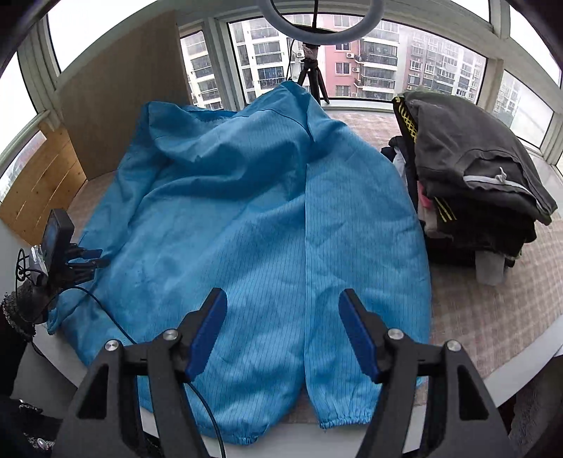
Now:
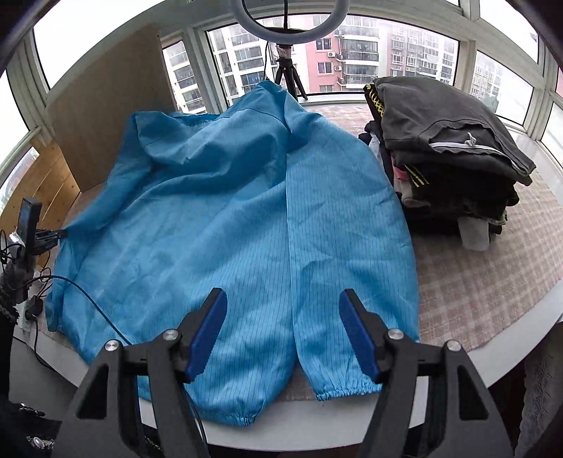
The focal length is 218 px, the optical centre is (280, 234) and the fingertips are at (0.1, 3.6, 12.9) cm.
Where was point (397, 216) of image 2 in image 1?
[419, 248]
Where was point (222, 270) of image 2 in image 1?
[233, 288]
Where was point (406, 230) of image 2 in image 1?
[426, 263]
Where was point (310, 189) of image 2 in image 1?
[330, 206]
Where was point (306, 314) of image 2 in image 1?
[317, 344]
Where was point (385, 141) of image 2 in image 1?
[417, 167]
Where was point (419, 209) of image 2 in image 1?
[440, 239]
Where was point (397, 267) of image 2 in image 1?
[413, 302]
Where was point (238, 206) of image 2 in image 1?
[253, 218]
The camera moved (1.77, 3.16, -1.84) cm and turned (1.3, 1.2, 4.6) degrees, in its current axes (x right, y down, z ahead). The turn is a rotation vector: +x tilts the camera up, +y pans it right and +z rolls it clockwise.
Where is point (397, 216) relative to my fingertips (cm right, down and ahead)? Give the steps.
Same point in image 1: (419, 248)
Lens distortion: too large to triangulate
Estimated depth ≈ 25.8 cm
Right of the camera ≈ 15.5 cm
Down from the camera ≈ -2.4 cm
From the fingertips = (right, down, depth) − fingertips = (15.5, -2.4, 25.8) − (0.1, 3.6, 12.9) = (15.4, -6.0, 12.9) cm
Is that point where the fingertips would close? no
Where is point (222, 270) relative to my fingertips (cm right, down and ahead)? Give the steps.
Same point in image 1: (233, 288)
Lens distortion: small
Without the rotation = (233, 288) rotated by (-1.3, -1.2, -4.6) degrees = (233, 297)
Shift in y = 297 − 270 = 27 px
Pixels from centre = 297 − 234 = 63 px
Depth = (focal length × move down − pixels from centre × move ahead) ÷ shift = (218 × 3.16 − 63 × (-1.84)) ÷ 27 = (688.88 − (-115.92)) ÷ 27 = 804.8 ÷ 27 = 29.8 cm
Right of the camera ≈ -8.1 cm
Down from the camera ≈ 5.0 cm
From the fingertips = (right, down, depth) − fingertips = (-8.1, 5.0, 29.8) − (0.1, 3.6, 12.9) = (-8.2, 1.4, 16.9) cm
Is that point where the fingertips would close? no
